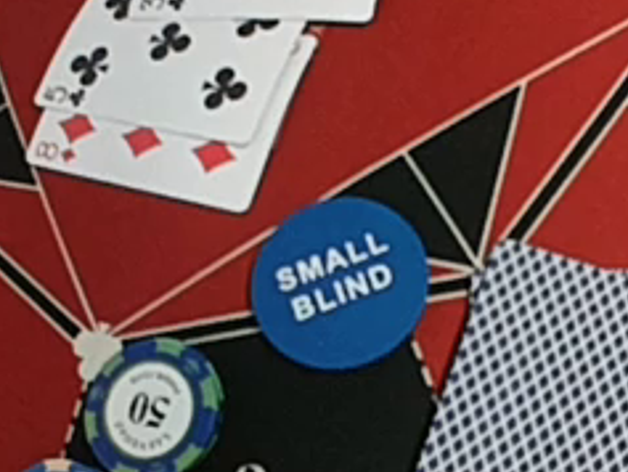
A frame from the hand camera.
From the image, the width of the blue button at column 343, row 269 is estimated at 1.9 inches.
